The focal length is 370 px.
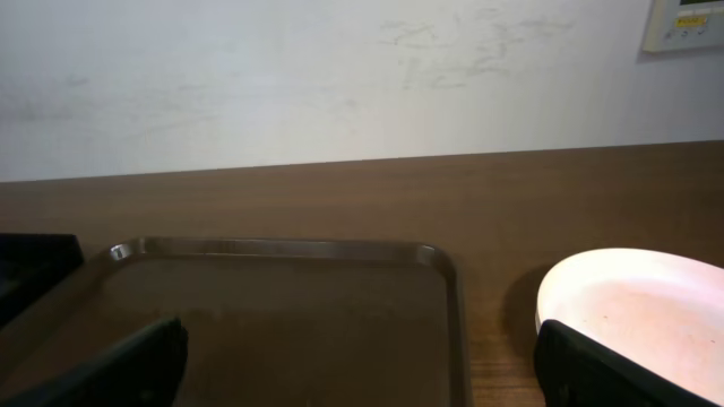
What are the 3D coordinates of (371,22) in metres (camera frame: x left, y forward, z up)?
(-0.019, 0.540, 0.266)

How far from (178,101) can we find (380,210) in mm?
405

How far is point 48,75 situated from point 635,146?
972 millimetres

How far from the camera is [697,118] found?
559mm

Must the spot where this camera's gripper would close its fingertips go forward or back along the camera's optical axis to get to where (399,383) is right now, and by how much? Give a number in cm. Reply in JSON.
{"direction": "forward", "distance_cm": 17.0}

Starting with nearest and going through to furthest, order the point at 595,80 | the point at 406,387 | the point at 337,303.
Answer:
the point at 406,387 → the point at 337,303 → the point at 595,80

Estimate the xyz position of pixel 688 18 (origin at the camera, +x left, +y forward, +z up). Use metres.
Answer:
(-0.436, 0.483, 0.243)

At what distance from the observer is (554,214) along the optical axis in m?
0.433

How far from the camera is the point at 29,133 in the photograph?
669 millimetres

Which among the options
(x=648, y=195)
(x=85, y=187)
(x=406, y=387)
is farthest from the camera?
(x=85, y=187)

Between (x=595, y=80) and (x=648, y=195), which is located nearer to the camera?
(x=648, y=195)

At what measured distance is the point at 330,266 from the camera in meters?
0.391

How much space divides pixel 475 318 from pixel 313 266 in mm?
171

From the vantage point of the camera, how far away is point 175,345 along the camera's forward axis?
90mm

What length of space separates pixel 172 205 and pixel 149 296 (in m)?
0.215

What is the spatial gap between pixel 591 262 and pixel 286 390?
10.77 inches

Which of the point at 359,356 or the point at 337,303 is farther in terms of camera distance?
the point at 337,303

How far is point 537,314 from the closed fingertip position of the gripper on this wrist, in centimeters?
23.5

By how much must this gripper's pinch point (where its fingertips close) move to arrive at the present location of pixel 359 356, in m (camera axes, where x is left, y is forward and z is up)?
(-0.001, 0.193, -0.087)

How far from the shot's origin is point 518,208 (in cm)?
45.4

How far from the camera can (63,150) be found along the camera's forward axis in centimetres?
68.1

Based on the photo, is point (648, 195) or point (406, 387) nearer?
point (406, 387)

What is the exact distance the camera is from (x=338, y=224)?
464 mm

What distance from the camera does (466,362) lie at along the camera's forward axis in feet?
0.867

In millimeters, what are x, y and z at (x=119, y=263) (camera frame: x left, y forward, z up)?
(284, 433, -74)

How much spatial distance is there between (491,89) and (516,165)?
12.5cm

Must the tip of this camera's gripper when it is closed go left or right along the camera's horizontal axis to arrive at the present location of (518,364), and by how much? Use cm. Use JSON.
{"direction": "right", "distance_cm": 11.8}
